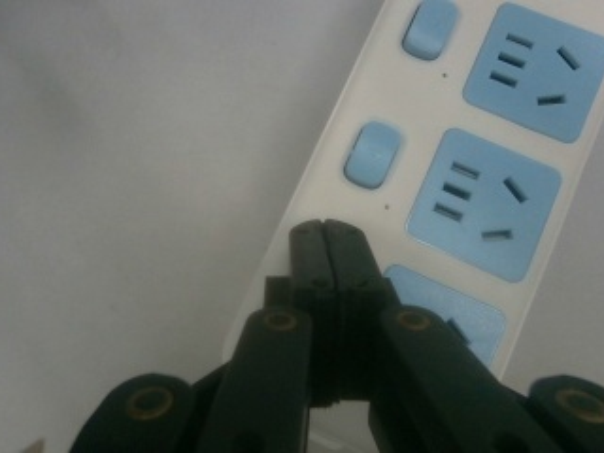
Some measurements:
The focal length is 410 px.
Seen from the camera, of the surface at (x=587, y=38) and the surface at (x=261, y=274) the further one is the surface at (x=587, y=38).
The image puts the power strip at pixel (x=491, y=142) at a depth of 11.5 cm.
The surface at (x=272, y=285) lies at roughly 8.6 cm from the camera.
From the viewpoint of this photo, the surface at (x=365, y=142) is 11.4 cm away.
The depth at the surface at (x=270, y=153) is 14.6 cm.
The surface at (x=587, y=38) lies at a distance from the surface at (x=270, y=153) of about 10.0 cm.
The surface at (x=453, y=289) is at a depth of 11.0 cm.
Along the camera's viewing axis, the surface at (x=336, y=301) is 7.6 cm out.
